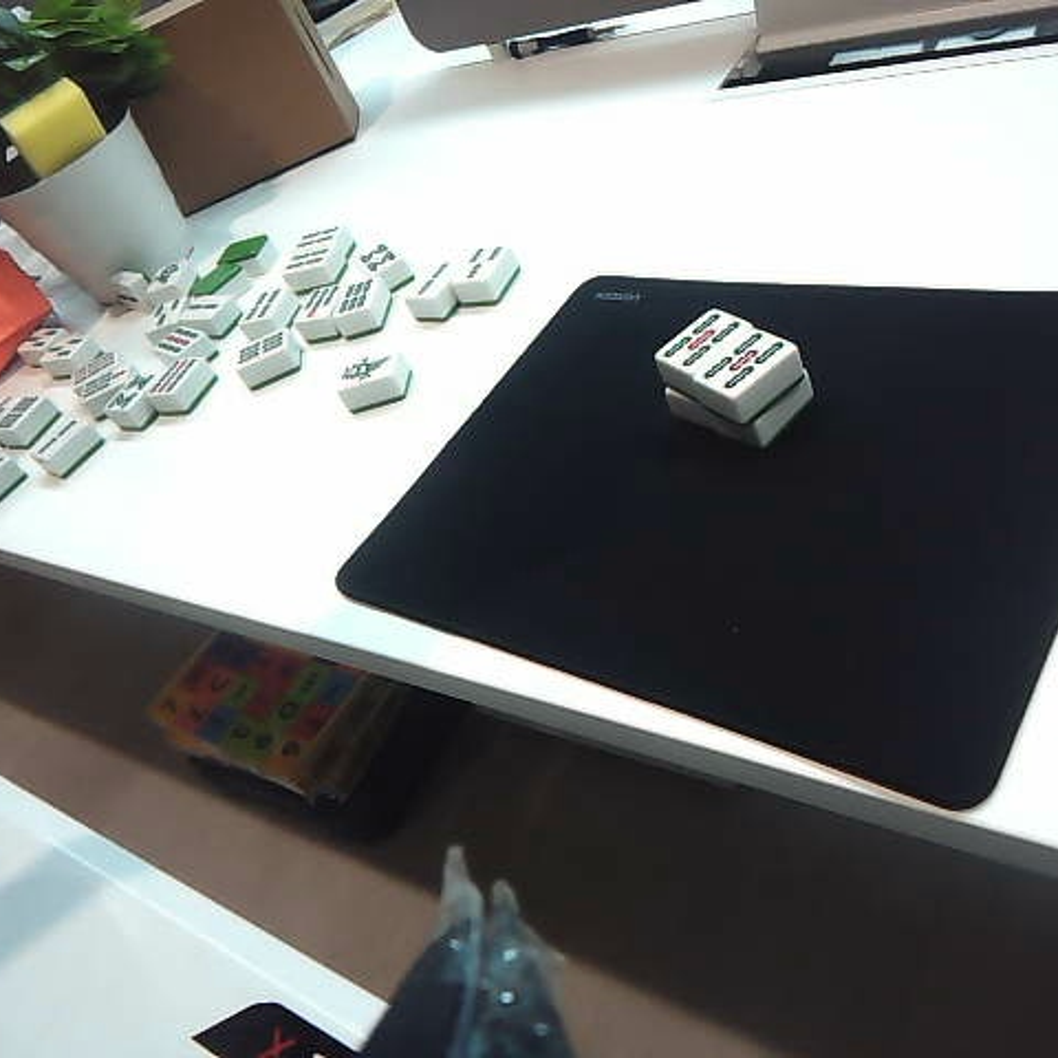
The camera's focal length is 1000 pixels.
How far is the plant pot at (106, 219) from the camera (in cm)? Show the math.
Actual size ≈ 13.0 cm
Opposite edges: (48, 254), (165, 179)
Size in pixels = sqrt((165 - 48)^2 + (254 - 179)^2) = 139 px
Distance from the camera = focal length * actual size / size in pixels = 1000 * 13.0 / 139 = 93.5 cm
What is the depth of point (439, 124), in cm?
100.8
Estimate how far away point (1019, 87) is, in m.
0.660
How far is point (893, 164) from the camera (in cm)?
65.4
